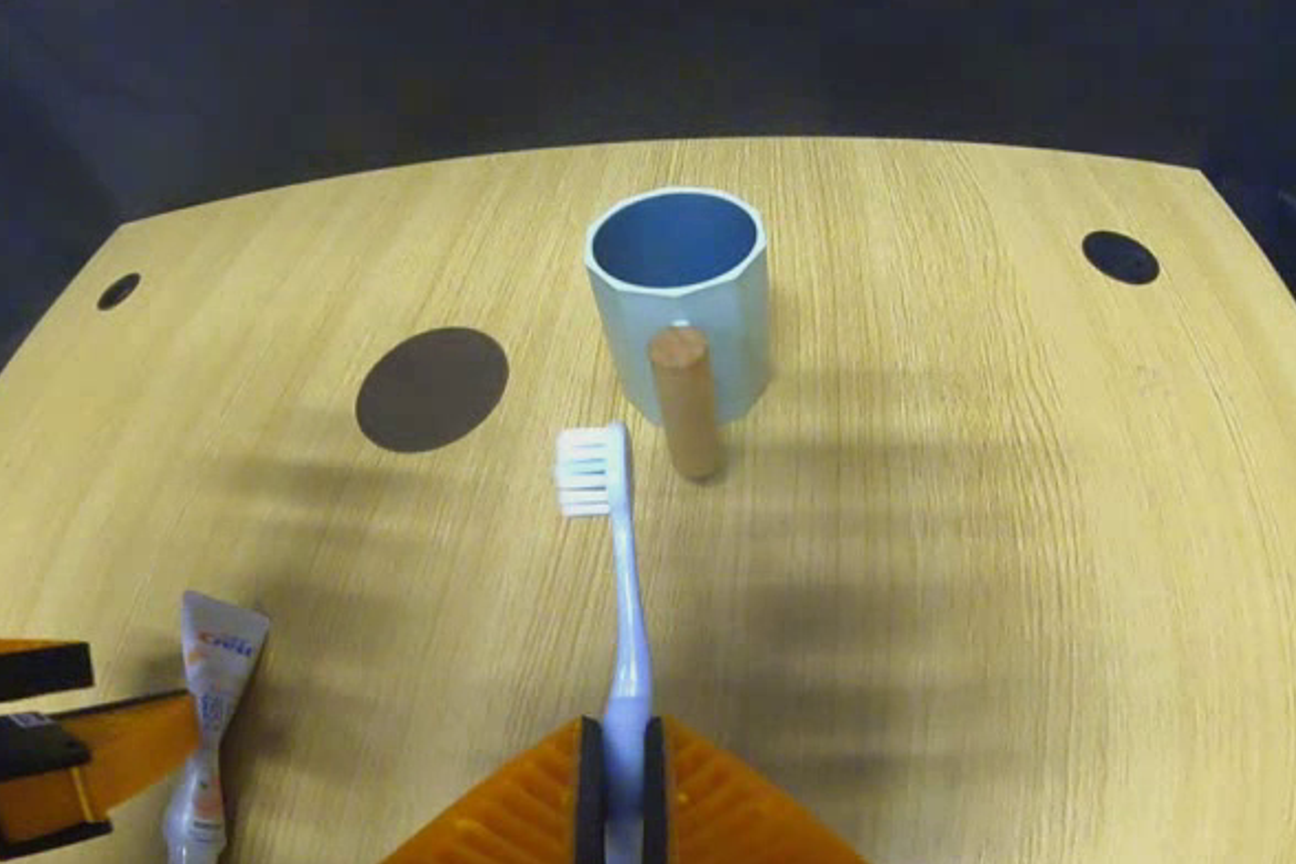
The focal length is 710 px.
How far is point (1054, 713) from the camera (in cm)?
20.6
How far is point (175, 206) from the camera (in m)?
0.630
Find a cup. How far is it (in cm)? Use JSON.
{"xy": [682, 234], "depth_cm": 31.8}
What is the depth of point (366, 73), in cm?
46.4
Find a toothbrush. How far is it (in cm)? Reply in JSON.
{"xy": [594, 444], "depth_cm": 14.7}
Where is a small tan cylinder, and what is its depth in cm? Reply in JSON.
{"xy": [682, 366], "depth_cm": 24.2}
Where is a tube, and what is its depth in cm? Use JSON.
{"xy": [221, 631], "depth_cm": 26.2}
